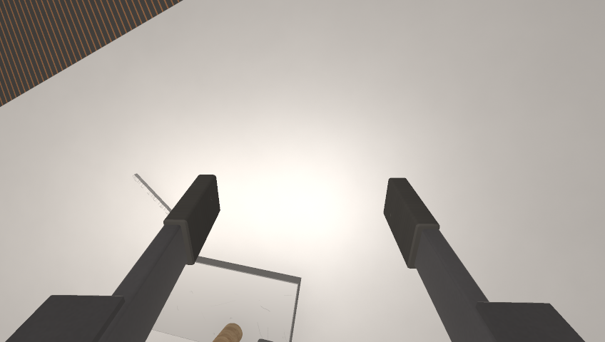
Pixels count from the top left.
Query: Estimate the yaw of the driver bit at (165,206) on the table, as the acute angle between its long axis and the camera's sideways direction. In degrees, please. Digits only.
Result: 43
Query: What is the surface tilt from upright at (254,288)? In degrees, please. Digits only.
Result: 90
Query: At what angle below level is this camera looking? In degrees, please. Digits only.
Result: 81
